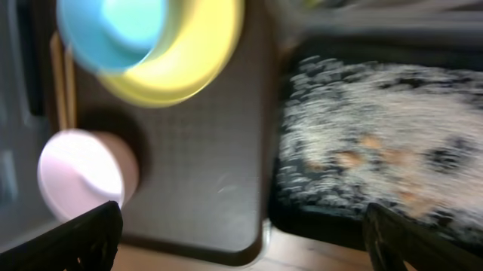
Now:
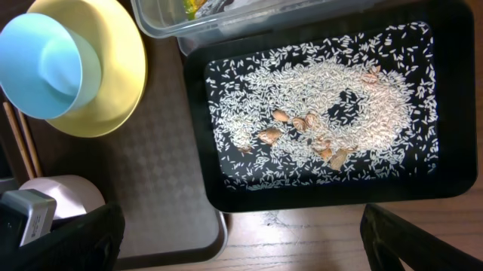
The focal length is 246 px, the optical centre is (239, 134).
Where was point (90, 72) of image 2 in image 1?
[169, 30]
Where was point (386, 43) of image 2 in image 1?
out of view
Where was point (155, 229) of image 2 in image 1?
[185, 217]
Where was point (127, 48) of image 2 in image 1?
[216, 13]
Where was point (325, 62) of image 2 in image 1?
[446, 97]
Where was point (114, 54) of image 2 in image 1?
[197, 15]
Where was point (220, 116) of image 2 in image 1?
[303, 120]
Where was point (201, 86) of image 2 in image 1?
[287, 80]
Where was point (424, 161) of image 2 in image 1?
out of view
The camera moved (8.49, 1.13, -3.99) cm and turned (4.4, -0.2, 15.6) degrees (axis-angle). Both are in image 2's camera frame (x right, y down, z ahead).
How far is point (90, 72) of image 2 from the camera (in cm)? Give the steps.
Match in image 1: (169, 30)
Lens distortion: small
Without the rotation = (169, 30) rotated by (-4.4, 0.2, -15.6) degrees = (149, 73)
Shift in x = 149 - 90 = 59 px
Pixels from centre = 149 - 239 = -90 px
Depth = (focal length * move right - pixels from centre * move ahead) / shift = (246 * 8.49 - (-90) * (-3.99)) / 59 = (2088.54 - 359.1) / 59 = 1729.44 / 59 = 29.3 cm
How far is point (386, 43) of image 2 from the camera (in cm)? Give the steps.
Match in image 1: out of view, so can't triangulate
Estimated depth ~ 25.4 cm
